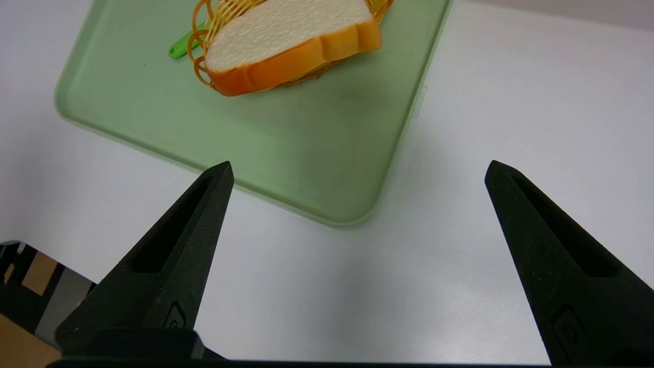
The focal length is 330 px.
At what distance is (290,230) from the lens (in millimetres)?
292

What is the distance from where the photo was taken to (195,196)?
98 mm

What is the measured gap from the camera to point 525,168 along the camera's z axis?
256mm

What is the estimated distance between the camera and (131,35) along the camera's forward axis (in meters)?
0.367

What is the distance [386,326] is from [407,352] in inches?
0.97

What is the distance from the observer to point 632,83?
0.814 ft

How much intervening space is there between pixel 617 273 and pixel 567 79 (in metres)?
0.247

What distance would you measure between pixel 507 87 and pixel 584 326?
24.5cm

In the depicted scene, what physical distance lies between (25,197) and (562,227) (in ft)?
1.622

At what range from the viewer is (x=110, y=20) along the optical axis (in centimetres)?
37.8

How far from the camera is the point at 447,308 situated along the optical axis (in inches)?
9.97

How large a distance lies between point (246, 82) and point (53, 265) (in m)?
0.470

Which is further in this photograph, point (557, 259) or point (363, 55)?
point (363, 55)

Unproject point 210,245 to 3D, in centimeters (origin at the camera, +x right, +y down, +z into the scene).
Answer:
(-3.5, 1.8, 9.8)

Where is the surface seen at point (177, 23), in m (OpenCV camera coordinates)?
(-0.164, -0.175, 0.354)

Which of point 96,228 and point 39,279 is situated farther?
point 39,279

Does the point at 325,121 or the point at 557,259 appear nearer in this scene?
the point at 557,259

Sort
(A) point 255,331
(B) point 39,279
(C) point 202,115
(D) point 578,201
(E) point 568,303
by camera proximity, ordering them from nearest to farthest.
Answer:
(E) point 568,303, (D) point 578,201, (A) point 255,331, (C) point 202,115, (B) point 39,279

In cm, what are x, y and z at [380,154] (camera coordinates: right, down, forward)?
(4.3, -2.7, 28.3)

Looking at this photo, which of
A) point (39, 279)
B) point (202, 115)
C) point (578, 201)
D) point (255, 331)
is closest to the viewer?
point (578, 201)

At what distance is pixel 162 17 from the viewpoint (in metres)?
0.360

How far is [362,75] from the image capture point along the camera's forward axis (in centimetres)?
29.7

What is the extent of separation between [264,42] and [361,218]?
15.5cm
